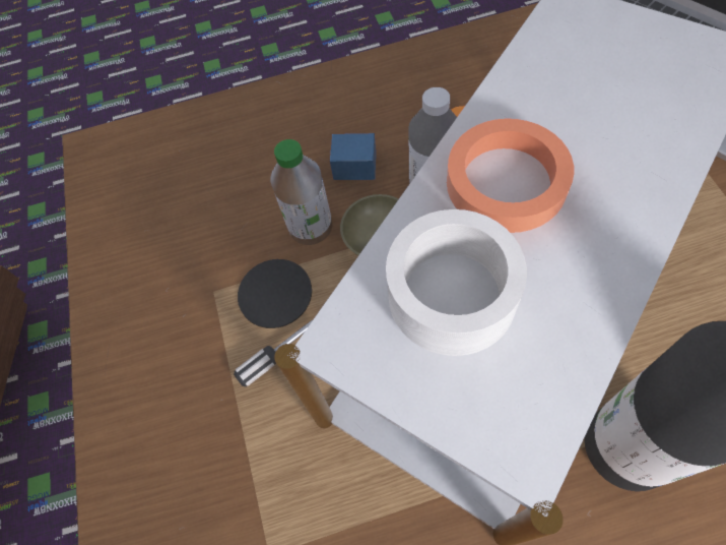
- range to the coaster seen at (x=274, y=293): 28.2 inches
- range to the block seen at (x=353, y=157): 29.7 inches
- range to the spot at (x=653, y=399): 17.1 inches
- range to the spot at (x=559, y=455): 16.0 inches
